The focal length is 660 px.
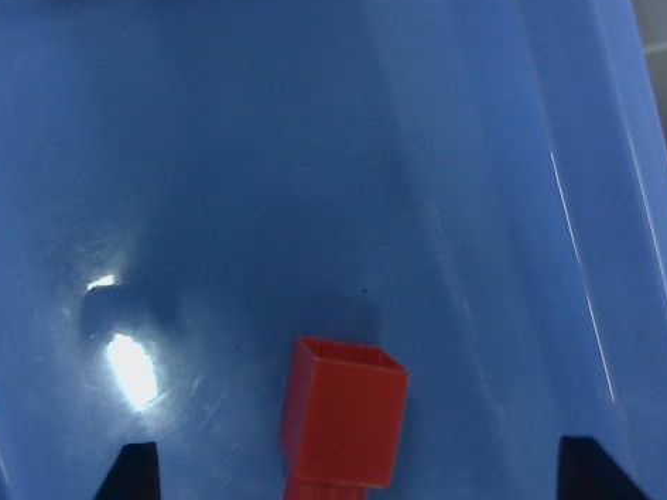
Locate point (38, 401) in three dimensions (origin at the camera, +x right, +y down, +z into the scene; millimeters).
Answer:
(-96, 49, 211)

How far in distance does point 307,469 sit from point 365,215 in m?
0.086

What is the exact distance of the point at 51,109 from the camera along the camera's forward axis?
0.204 m

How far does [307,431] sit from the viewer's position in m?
0.201

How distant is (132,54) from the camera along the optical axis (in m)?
0.209

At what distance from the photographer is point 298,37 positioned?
0.725ft

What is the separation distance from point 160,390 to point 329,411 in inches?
2.36

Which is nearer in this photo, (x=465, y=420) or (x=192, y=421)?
(x=192, y=421)

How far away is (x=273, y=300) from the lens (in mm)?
227

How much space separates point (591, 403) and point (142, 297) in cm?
17.2

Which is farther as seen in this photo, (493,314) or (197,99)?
(493,314)

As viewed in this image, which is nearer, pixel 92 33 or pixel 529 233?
pixel 92 33

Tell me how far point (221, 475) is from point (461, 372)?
0.306 ft

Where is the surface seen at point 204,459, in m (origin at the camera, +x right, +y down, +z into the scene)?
(-0.044, 0.072, 0.226)

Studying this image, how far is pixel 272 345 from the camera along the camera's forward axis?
22.8 centimetres

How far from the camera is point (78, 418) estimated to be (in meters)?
0.214

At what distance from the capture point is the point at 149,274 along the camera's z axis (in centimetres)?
21.6

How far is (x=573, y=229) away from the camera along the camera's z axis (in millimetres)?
249

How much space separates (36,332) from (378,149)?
0.426 ft

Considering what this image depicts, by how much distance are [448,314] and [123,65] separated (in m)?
0.142

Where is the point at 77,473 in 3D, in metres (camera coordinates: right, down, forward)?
(-0.085, 0.074, 0.216)
